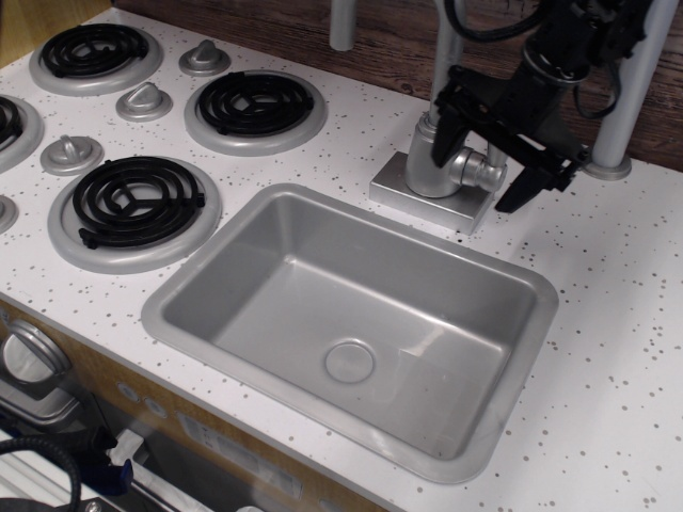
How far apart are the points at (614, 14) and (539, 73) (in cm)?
4.5
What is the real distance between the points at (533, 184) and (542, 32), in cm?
9.5
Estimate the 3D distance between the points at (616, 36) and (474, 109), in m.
0.104
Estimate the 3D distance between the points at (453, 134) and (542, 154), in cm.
5.8
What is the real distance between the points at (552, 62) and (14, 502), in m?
0.332
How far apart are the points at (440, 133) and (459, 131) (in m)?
0.013
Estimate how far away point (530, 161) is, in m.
0.411
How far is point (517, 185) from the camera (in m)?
0.416
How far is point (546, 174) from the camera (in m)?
0.399
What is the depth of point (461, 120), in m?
0.411
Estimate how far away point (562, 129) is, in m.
0.400
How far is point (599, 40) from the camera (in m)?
0.340
